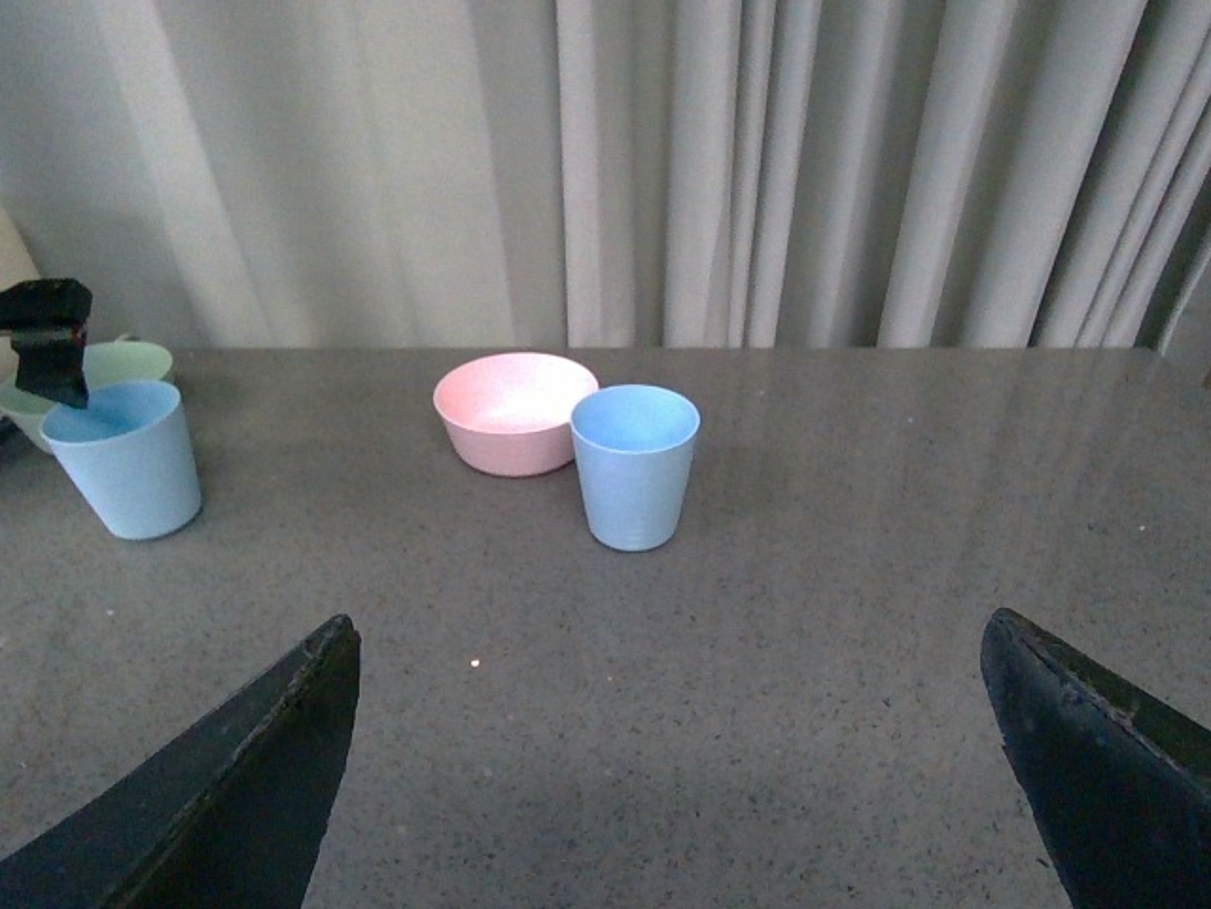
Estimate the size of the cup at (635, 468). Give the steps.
Physical span ≈ 10.3 cm
Opposite edges: (635, 385), (635, 550)
Span in the image = 550 - 385 = 165 px
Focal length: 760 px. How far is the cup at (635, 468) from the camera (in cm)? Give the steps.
Depth = focal length · physical span / span in the image = 760 · 10.3 / 165 = 47.4 cm
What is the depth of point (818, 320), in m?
0.722
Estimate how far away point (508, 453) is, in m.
0.518
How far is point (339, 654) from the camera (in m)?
0.092
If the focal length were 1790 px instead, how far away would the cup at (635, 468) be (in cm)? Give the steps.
Depth = focal length · physical span / span in the image = 1790 · 10.3 / 165 = 111.7 cm
